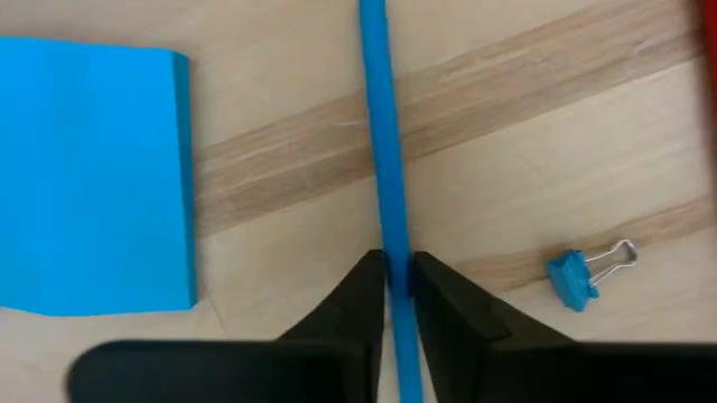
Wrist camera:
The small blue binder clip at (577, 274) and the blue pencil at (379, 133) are 0.067 m apart.
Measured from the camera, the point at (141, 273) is 0.106 m away.
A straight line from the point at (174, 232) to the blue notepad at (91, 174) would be 0.027 m long.
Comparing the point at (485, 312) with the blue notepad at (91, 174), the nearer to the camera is the point at (485, 312).
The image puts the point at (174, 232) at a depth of 0.104 m.
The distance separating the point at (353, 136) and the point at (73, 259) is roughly 0.089 m.
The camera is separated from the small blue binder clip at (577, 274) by 0.099 m.
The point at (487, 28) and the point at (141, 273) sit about 0.117 m from each other.
